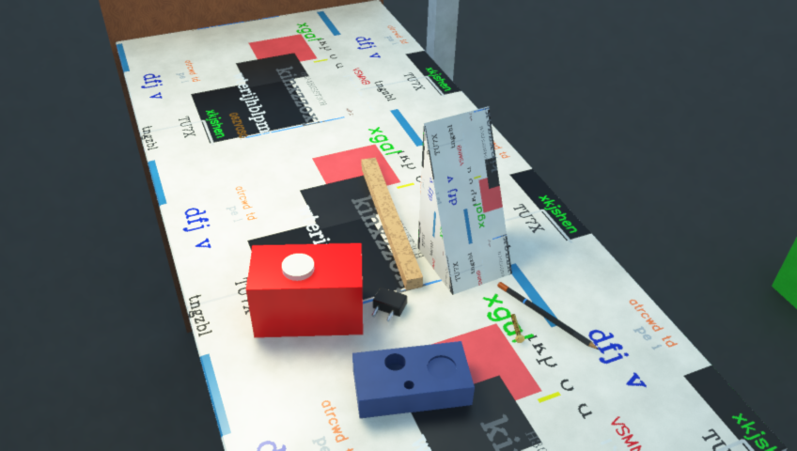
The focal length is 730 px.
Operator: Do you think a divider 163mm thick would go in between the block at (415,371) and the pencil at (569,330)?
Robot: no
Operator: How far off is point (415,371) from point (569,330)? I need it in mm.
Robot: 199
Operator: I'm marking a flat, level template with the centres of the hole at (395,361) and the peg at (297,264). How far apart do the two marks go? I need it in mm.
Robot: 140
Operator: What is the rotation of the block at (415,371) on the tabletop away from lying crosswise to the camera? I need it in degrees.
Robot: 9
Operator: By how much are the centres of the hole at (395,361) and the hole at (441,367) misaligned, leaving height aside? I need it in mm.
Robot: 50
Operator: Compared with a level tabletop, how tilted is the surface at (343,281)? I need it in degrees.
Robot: 0
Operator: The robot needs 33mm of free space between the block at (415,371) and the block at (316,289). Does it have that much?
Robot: yes
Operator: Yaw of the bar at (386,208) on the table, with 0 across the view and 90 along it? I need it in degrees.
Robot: 75
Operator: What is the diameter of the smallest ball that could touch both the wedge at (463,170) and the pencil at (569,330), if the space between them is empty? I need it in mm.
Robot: 10
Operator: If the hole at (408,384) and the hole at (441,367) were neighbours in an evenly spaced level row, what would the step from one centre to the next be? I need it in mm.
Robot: 42
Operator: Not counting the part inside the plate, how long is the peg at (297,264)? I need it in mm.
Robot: 7
